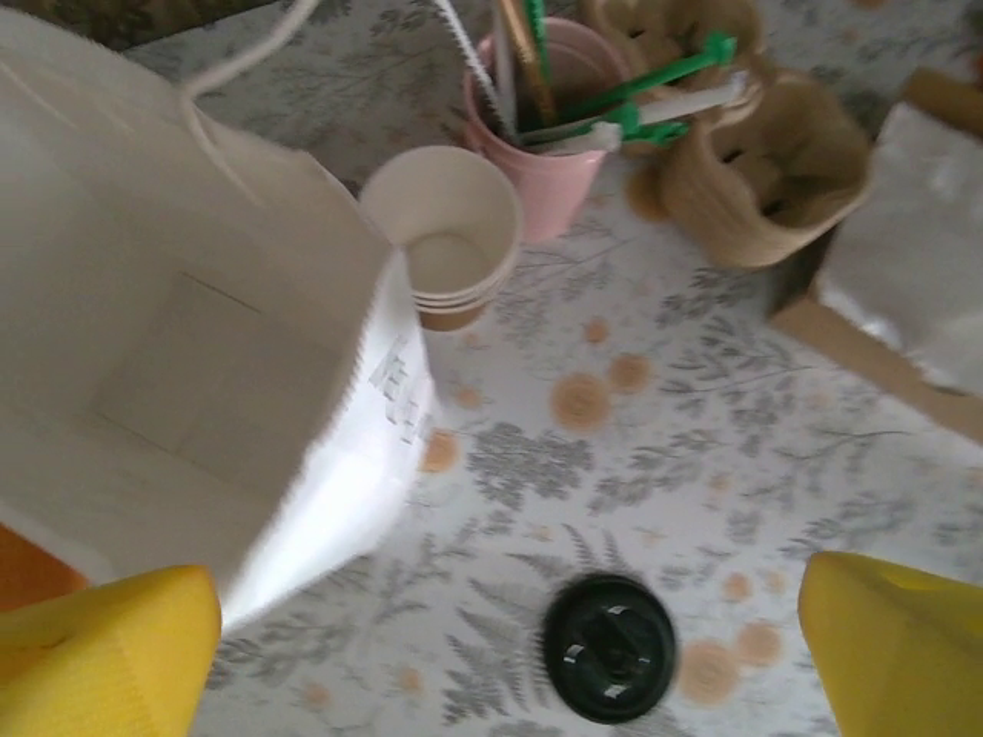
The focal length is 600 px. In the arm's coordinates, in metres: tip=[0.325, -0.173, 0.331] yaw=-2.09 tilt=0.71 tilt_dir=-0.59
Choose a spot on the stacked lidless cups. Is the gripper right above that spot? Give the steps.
Stacked lidless cups: at (446, 231)
Spot straight below the gripper: (478, 539)
Offset right in the image ≈ -0.023 m
Offset up in the image ≈ 0.199 m
Image right, in the arm's axes = (cos(yaw), sin(yaw)) = (cos(-2.09), sin(-2.09)) = (-0.496, -0.868)
Image up, in the arm's axes = (-sin(yaw), cos(yaw)) = (0.868, -0.496)
Move = offset right × image right + offset up × image up = -0.023 × (-0.496, -0.868) + 0.199 × (0.868, -0.496) = (0.184, -0.079) m
New position = tip + move = (0.325, -0.173) + (0.184, -0.079) = (0.509, -0.252) m
Length of the move = √(0.184² + (-0.079)²) = 0.200 m
Lined up (within 0.02 m)? 0.200 ≥ 0.02, so no
